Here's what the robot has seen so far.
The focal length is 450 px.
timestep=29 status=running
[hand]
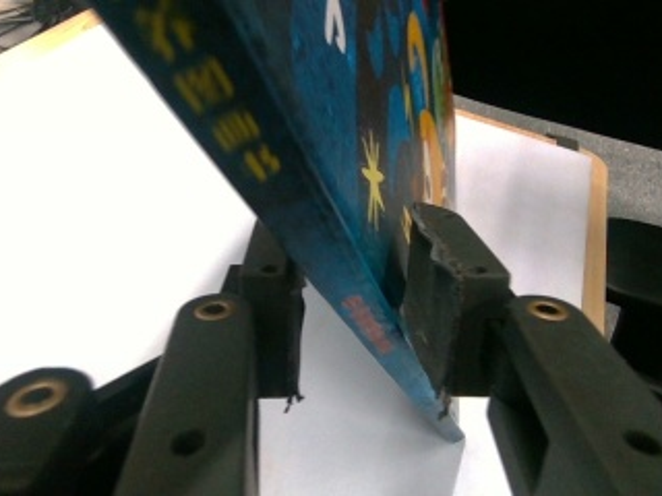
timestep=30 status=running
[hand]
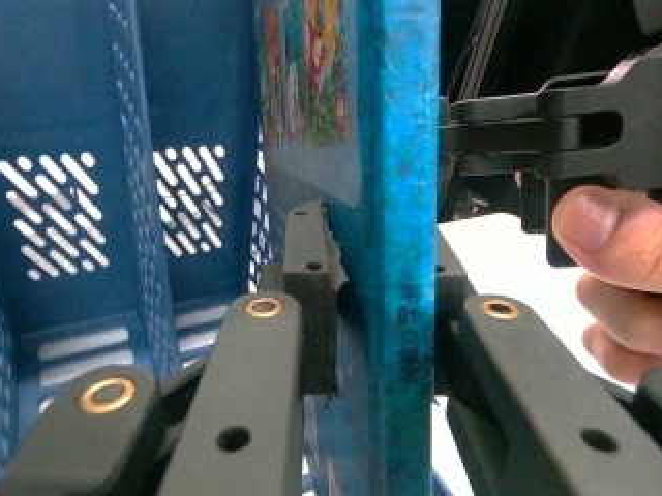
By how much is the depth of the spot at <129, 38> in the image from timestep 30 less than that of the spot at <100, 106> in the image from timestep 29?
8.5 inches

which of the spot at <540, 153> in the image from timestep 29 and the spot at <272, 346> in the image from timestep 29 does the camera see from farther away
the spot at <540, 153> in the image from timestep 29

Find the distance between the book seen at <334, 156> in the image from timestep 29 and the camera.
2.7 inches

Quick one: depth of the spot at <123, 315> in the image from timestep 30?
13.3 inches

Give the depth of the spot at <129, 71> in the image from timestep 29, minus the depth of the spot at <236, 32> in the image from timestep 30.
6.6 inches

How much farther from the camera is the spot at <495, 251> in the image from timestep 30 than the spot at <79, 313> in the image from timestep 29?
10.8 inches

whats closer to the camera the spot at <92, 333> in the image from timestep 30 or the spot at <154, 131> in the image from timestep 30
the spot at <154, 131> in the image from timestep 30

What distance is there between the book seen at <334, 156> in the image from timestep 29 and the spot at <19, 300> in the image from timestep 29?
10.8 inches

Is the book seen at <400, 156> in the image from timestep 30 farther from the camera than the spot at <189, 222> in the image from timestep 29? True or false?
false

